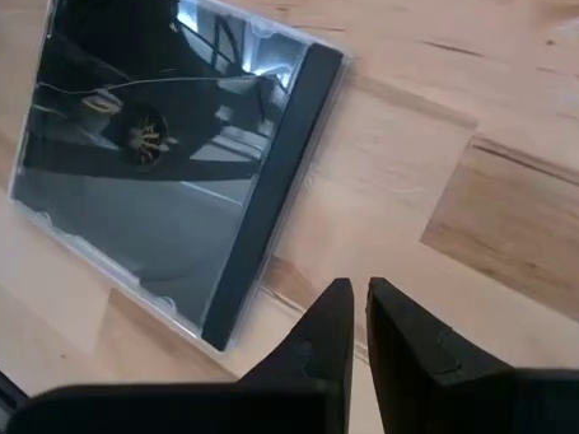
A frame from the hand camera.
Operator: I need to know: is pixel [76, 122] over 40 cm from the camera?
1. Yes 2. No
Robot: 2. No
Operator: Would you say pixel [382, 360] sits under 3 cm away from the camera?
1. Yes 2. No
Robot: 2. No
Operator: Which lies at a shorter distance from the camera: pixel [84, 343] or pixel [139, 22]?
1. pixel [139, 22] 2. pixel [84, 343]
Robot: 1. pixel [139, 22]
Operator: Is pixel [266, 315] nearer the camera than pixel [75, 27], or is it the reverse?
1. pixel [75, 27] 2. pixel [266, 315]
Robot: 2. pixel [266, 315]
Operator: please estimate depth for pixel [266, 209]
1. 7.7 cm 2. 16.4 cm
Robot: 2. 16.4 cm
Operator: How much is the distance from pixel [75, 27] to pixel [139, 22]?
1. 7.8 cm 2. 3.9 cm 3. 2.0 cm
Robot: 2. 3.9 cm
